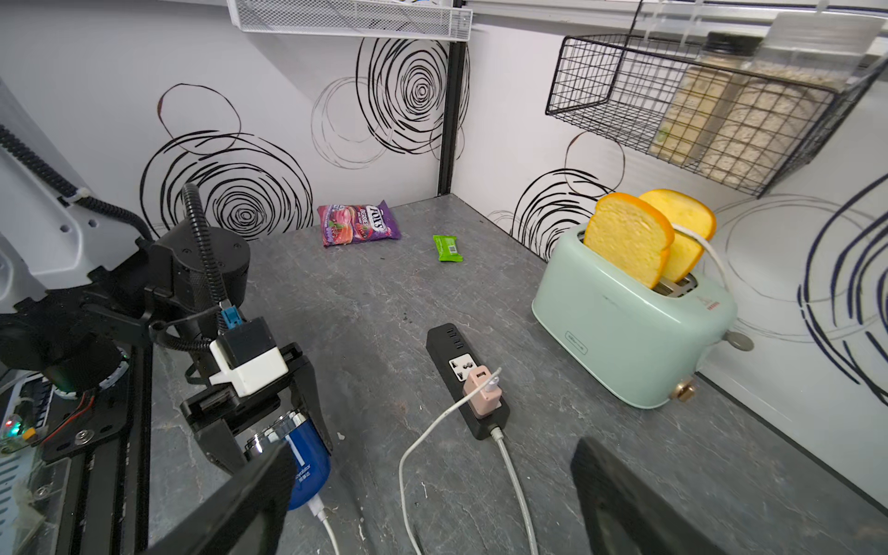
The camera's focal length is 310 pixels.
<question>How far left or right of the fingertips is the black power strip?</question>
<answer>Right by 12 millimetres.</answer>
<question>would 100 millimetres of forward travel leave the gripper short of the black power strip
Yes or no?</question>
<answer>Yes.</answer>
